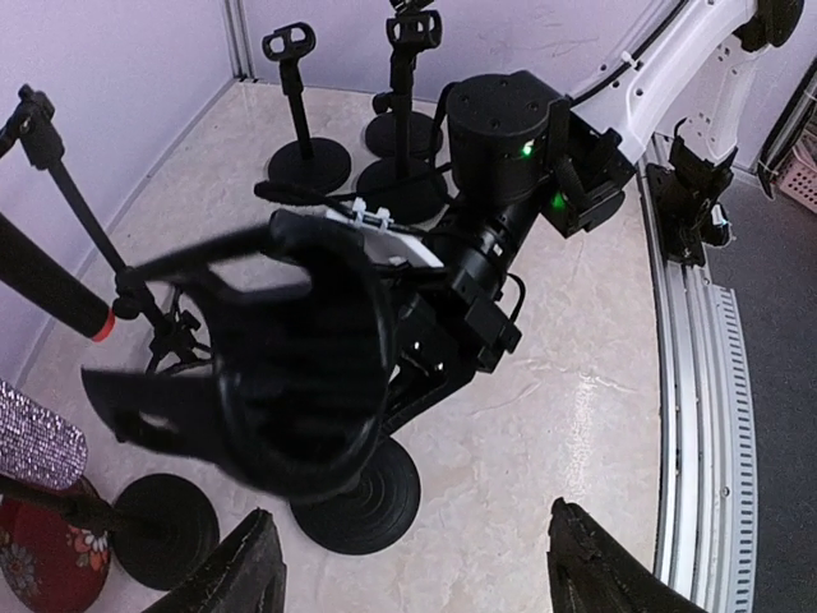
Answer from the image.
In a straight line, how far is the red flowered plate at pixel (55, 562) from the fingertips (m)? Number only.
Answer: 0.439
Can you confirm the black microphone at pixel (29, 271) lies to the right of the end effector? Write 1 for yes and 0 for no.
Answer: 0
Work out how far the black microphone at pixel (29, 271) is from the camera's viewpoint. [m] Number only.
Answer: 0.223
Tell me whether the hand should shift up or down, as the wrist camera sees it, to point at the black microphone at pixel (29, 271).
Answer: up
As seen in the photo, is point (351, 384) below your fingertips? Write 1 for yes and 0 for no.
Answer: 0
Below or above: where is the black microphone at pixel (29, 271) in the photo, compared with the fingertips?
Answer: above
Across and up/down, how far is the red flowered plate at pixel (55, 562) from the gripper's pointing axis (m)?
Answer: left: 0.341, then down: 0.260
